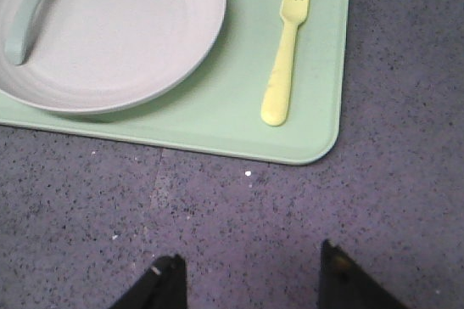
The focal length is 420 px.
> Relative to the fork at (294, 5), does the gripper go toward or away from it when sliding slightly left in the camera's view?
away from
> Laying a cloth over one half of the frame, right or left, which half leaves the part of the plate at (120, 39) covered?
left
